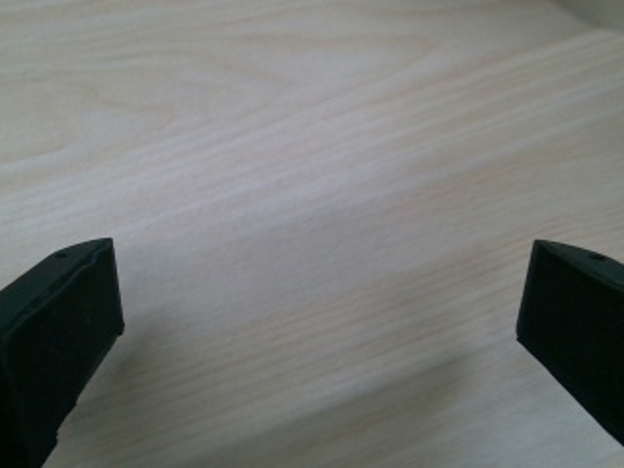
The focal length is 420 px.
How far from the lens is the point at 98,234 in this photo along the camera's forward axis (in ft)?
0.365

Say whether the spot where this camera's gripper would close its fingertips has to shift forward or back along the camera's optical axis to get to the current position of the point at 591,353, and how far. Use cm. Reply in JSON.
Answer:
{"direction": "back", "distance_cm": 3.9}

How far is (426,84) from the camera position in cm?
14.8

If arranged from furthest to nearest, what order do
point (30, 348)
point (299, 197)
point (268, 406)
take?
1. point (299, 197)
2. point (268, 406)
3. point (30, 348)

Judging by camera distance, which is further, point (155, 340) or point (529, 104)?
point (529, 104)

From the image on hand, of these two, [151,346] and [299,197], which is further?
[299,197]

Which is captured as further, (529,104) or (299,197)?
(529,104)

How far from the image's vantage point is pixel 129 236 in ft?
0.368

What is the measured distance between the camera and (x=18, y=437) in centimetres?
5.6

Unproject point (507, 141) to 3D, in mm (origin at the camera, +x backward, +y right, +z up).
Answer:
(-143, 64, 30)

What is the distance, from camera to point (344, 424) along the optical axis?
0.334ft

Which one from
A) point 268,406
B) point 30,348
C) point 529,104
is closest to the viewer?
point 30,348

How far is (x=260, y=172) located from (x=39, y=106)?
0.235 ft

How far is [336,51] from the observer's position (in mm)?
148

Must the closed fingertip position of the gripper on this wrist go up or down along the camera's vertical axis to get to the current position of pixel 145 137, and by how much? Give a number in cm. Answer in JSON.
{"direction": "up", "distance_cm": 3.7}

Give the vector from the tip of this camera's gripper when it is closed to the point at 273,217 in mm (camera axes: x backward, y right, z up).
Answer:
(-7, -12, 12)

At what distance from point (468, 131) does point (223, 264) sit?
91 mm

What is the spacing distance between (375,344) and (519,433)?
0.133ft

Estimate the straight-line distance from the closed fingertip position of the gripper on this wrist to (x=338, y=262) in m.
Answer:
0.007

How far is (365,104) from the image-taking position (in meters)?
0.141

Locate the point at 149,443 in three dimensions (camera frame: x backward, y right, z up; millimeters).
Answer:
(-94, -37, -48)

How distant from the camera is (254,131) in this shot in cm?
13.1

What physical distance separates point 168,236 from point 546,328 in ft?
0.299

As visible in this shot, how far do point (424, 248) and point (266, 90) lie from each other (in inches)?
2.79

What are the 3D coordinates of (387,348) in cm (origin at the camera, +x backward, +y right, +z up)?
(-11.1, 1.9, -2.9)

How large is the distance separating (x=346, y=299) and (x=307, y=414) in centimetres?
3.1

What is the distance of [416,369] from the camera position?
4.31 inches
